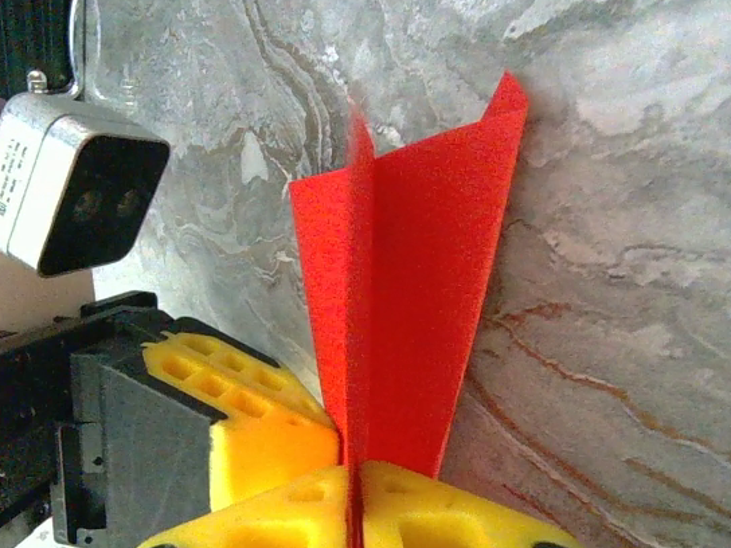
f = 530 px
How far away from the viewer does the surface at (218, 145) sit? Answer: 0.205 metres
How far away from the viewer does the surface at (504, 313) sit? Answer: 0.100 metres
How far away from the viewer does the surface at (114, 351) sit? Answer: 0.147 metres
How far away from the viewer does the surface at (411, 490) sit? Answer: 0.078 metres
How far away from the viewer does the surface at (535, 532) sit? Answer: 0.065 metres
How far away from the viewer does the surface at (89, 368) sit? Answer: 0.140 metres
